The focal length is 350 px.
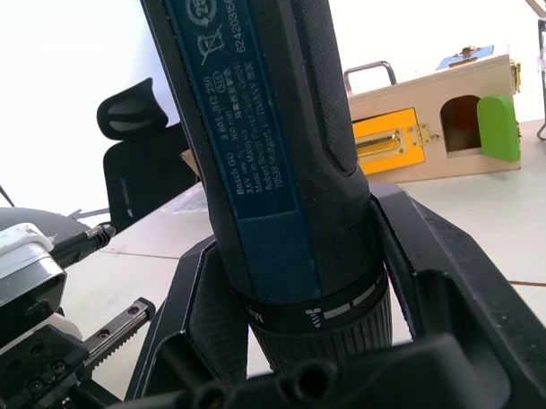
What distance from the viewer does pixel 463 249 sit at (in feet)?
0.203

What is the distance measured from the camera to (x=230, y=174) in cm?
6.5

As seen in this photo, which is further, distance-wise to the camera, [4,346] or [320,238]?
[4,346]

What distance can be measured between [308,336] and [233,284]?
0.020 meters

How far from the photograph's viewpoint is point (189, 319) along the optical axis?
62mm

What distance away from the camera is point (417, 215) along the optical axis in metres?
0.070

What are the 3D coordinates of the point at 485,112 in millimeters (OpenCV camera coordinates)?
(230, -100, 377)

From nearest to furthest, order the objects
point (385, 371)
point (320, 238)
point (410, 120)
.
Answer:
point (385, 371) → point (320, 238) → point (410, 120)

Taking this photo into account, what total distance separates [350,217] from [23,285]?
0.112 m

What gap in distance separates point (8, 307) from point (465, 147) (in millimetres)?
450

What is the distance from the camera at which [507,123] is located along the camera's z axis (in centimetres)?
36.3

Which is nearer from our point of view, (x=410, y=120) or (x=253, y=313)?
(x=253, y=313)

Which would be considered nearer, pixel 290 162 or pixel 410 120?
pixel 290 162

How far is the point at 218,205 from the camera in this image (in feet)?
0.229

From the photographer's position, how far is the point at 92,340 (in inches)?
6.65

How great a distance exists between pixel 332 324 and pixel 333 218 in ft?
0.078

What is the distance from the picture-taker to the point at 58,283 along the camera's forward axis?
0.130 m

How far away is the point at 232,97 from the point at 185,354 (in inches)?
1.80

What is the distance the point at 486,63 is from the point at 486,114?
5.2 cm

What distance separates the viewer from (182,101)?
64 mm

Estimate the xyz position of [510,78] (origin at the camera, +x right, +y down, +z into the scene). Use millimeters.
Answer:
(246, -131, 360)

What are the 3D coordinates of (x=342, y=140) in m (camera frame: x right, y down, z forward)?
(0.013, -0.012, 0.067)

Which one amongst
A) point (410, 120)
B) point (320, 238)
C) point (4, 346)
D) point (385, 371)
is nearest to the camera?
point (385, 371)
